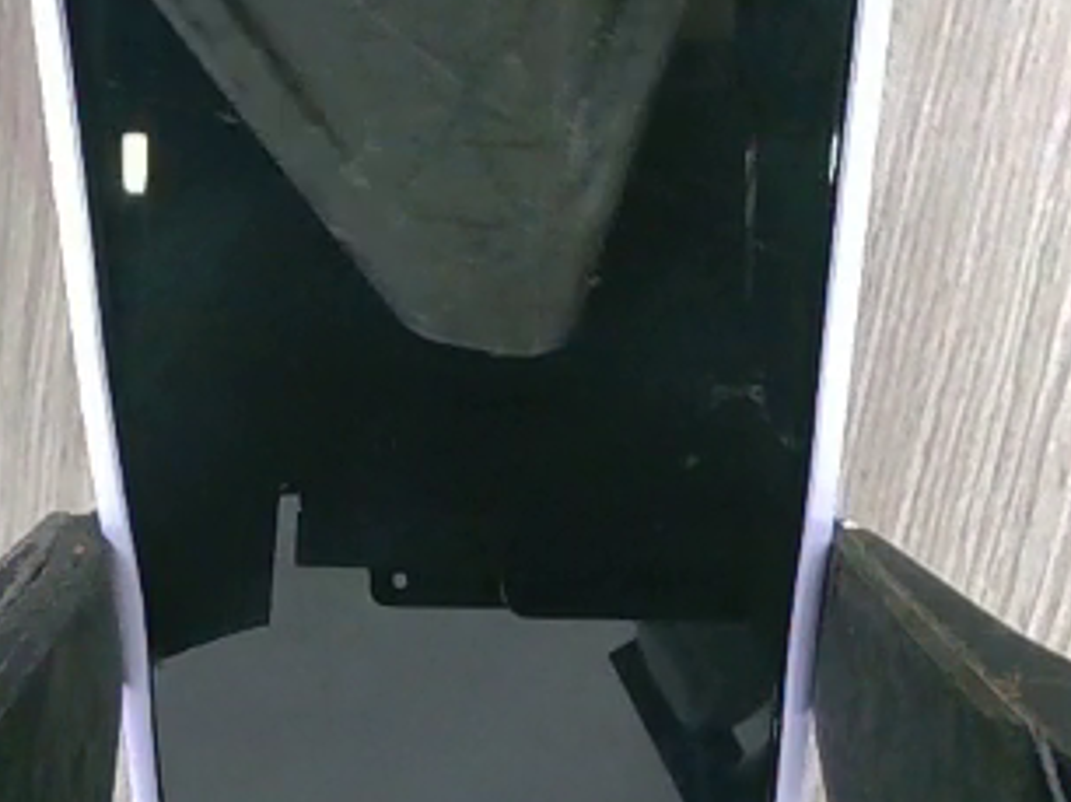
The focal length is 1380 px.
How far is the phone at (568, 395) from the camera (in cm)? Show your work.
True size ≈ 7.4 cm
Endpoints: (93, 452), (847, 362)
Size in the image = √((847 − 93)² + (452 − 362)²) = 759 px
Depth = focal length × true size ÷ size in the image = 1380 × 7.4 ÷ 759 = 13.5 cm
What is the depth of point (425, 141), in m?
0.09
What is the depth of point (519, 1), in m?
0.09
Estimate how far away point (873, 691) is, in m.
0.12
